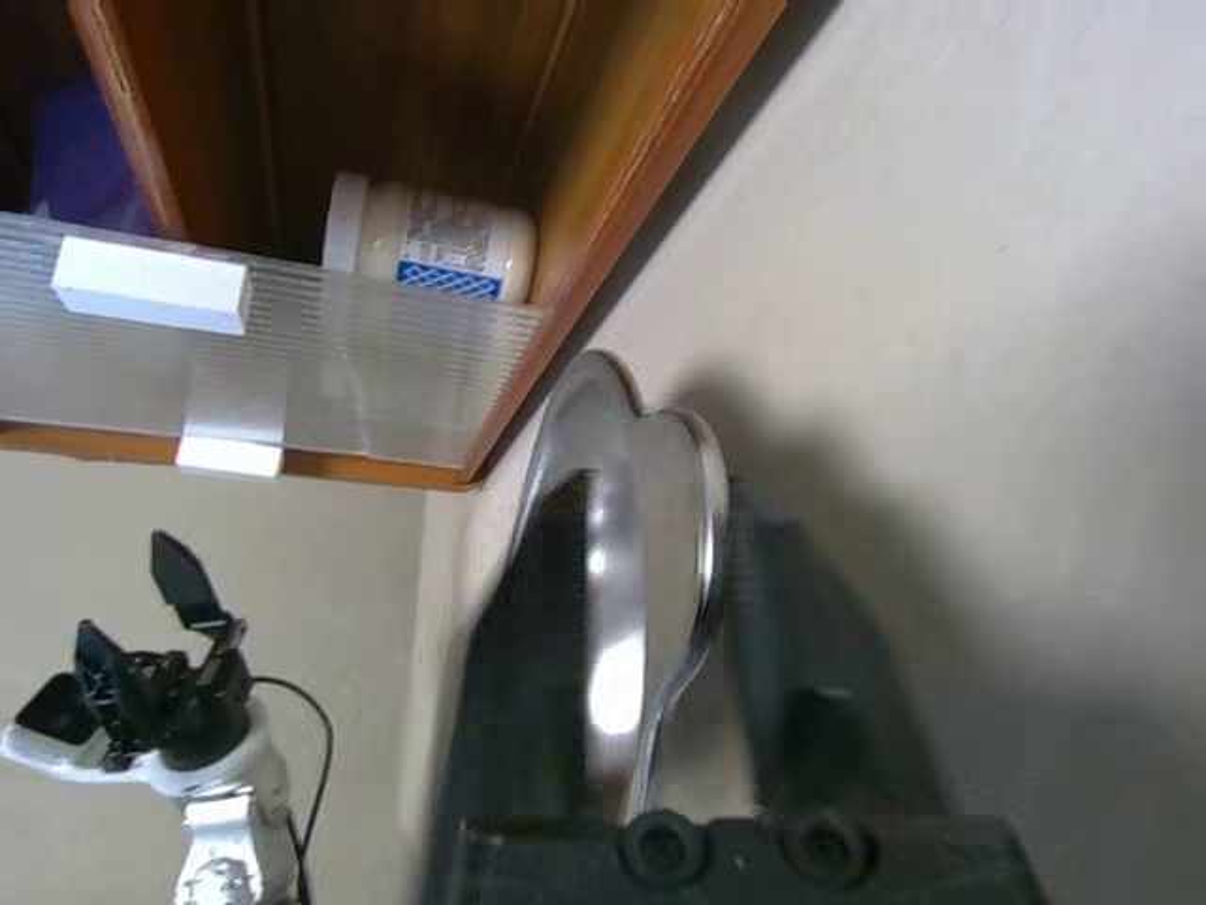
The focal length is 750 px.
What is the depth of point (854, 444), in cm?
14.5
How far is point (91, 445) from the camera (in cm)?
40.3
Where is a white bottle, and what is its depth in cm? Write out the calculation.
Location: (428, 240)
Endpoints: (328, 218), (533, 261)
Span in the image = sqrt((533 - 328)^2 + (261 - 218)^2) = 209 px
Physical span ≈ 9.6 cm
Distance from the camera = focal length * physical span / span in the image = 750 * 9.6 / 209 = 34.4 cm
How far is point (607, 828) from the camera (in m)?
0.061
